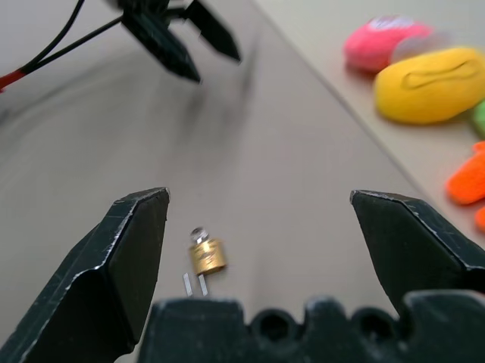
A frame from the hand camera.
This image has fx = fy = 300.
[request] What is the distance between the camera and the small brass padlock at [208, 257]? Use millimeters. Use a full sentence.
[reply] From the viewpoint of this photo, the small brass padlock at [208, 257] is 227 millimeters away.
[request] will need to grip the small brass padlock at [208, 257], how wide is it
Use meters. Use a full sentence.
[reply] A gripper closing on the small brass padlock at [208, 257] needs an opening of about 0.025 meters.
